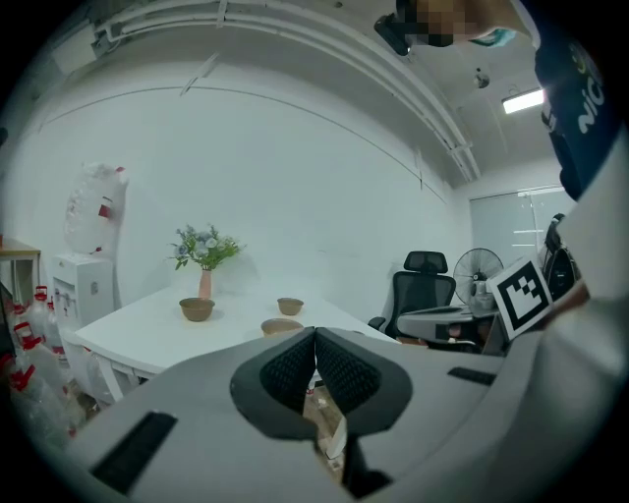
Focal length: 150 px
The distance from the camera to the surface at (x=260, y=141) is 80.5 cm.
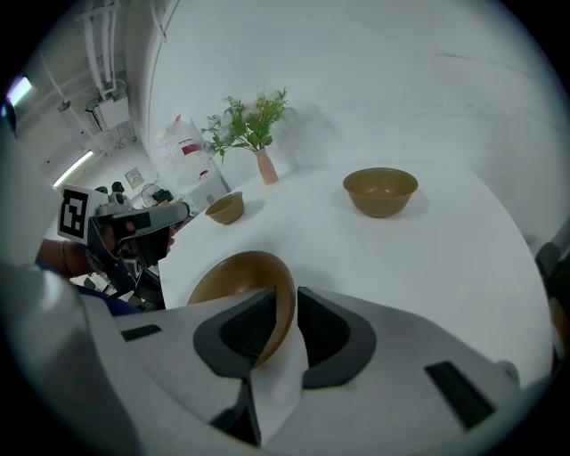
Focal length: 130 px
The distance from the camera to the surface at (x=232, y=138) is 34.9 cm.
